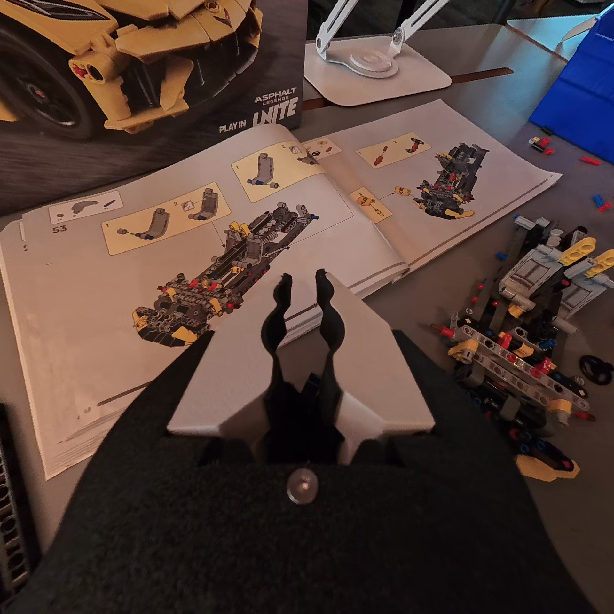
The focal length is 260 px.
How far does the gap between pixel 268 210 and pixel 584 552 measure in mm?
310

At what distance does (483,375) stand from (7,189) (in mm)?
366

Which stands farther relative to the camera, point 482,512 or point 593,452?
point 593,452

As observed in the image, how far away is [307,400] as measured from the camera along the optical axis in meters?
0.168

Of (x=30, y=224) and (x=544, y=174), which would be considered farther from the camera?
(x=544, y=174)

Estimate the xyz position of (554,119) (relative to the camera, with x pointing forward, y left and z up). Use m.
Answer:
(0.352, -0.339, 0.256)

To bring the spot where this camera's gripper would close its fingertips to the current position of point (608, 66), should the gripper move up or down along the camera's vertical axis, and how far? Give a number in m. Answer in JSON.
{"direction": "up", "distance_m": 0.260}

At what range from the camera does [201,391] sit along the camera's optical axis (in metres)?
0.073

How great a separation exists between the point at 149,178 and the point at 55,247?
3.74 inches

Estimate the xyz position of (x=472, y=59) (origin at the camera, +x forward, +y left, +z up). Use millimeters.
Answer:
(446, -286, 429)

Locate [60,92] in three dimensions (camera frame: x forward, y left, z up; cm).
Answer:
(17.5, 16.7, 14.5)

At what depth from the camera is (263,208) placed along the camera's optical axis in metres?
0.227

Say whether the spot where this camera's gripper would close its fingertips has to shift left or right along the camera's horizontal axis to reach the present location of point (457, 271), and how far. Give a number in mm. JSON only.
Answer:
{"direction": "right", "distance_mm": 137}

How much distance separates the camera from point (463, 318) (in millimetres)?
182

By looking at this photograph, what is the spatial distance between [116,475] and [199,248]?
18.4cm

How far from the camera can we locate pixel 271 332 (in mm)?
99

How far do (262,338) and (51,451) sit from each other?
155mm

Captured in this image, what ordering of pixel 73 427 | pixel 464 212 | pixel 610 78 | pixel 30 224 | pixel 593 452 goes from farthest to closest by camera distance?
pixel 610 78, pixel 464 212, pixel 30 224, pixel 593 452, pixel 73 427

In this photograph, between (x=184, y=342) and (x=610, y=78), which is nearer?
(x=184, y=342)

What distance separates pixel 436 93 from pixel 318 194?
1.042 feet

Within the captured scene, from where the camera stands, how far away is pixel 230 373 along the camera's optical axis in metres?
0.078

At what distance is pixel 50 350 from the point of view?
0.550ft

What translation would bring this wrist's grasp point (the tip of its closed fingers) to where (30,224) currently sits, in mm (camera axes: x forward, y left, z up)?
(55, 223, 52)

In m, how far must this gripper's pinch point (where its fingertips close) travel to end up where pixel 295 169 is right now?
0.139

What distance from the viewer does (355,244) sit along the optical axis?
0.708 ft

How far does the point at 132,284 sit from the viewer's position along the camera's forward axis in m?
0.194

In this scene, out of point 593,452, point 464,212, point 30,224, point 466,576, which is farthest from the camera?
point 464,212
